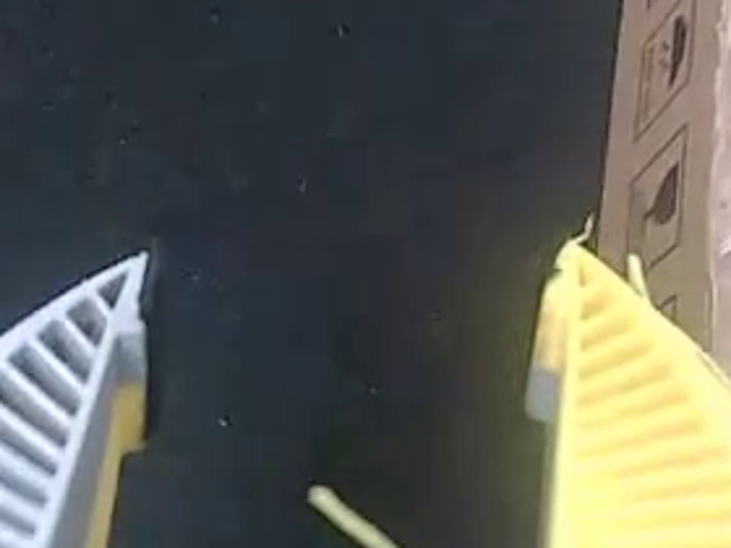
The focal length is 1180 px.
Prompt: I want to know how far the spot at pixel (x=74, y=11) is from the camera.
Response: about 232 millimetres

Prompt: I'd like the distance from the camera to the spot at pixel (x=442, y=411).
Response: about 215 millimetres

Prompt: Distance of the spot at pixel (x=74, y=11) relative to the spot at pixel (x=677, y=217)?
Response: about 123 millimetres

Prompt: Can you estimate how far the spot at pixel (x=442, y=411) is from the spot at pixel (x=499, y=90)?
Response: about 72 millimetres

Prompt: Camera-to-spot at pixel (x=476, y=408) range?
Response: about 217 millimetres

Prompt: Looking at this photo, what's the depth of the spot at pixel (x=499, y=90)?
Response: about 248 millimetres

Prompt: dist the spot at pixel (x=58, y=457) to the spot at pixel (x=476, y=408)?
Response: about 124 millimetres

